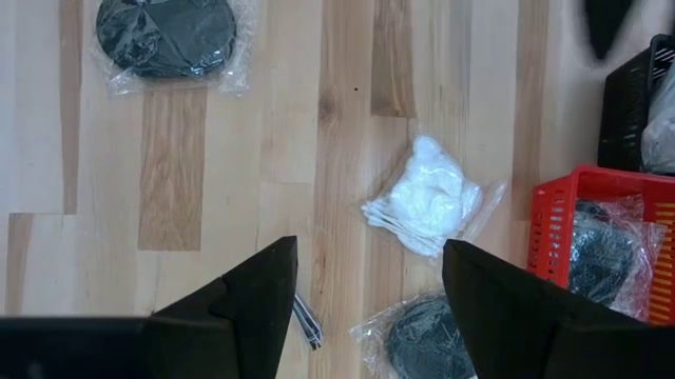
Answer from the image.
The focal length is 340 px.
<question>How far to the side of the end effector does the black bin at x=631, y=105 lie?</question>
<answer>229 mm right</answer>
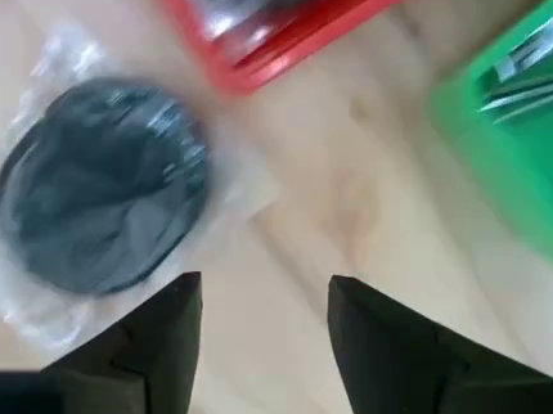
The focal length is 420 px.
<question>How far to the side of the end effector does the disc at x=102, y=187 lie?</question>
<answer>62 mm left</answer>
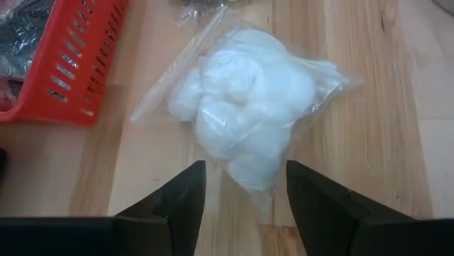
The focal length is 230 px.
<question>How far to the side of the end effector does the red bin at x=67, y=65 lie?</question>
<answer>98 mm left</answer>
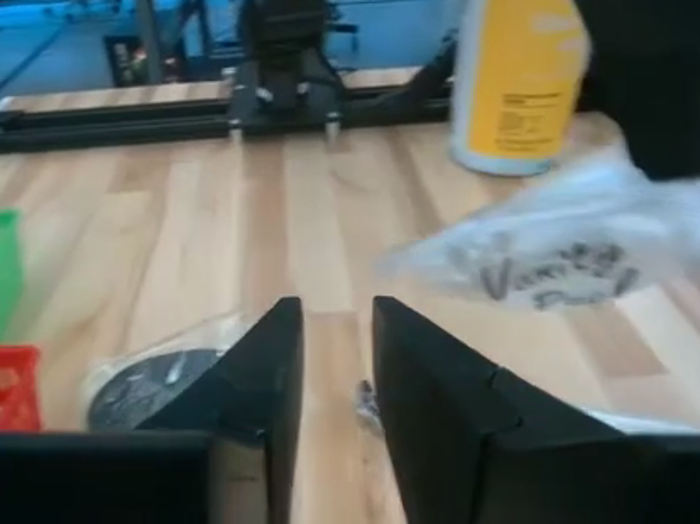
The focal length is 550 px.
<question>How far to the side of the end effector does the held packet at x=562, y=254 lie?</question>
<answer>67 mm right</answer>
